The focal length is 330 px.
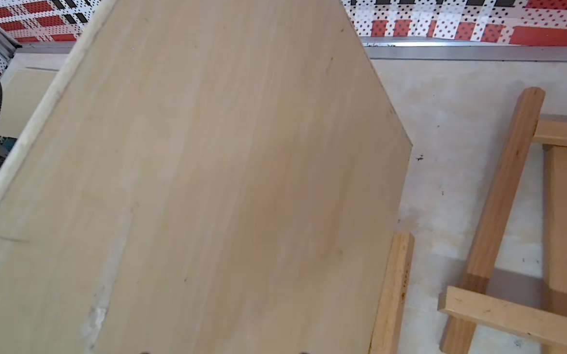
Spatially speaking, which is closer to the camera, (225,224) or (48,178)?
(48,178)

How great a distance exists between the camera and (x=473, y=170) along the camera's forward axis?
0.413 metres

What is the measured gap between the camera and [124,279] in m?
0.114

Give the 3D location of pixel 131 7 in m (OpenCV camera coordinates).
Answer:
(-0.058, -0.061, 0.118)

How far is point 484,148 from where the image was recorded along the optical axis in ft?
1.391

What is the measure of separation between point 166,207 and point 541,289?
0.373m

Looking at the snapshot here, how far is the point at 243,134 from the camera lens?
0.171m

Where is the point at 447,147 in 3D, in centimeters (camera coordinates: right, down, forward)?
(18.5, -3.1, 42.9)

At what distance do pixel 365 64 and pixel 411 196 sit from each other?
0.183 meters

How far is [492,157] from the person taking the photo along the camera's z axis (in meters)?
0.417

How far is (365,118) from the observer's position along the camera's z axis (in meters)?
0.282

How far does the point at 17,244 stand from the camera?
8.6cm

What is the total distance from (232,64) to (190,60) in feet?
0.088

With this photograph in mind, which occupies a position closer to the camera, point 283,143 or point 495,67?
point 283,143

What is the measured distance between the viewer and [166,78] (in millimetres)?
131

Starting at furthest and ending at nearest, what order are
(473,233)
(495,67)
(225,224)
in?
(495,67)
(473,233)
(225,224)

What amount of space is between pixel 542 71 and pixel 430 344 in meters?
0.331

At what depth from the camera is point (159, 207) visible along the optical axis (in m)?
0.128

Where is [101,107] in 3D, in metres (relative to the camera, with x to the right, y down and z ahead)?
(-0.066, -0.024, 0.108)

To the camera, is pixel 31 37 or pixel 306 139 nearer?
pixel 306 139

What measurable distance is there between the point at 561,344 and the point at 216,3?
34.8cm

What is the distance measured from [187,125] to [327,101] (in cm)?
12.3

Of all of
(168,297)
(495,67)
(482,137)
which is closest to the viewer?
(168,297)
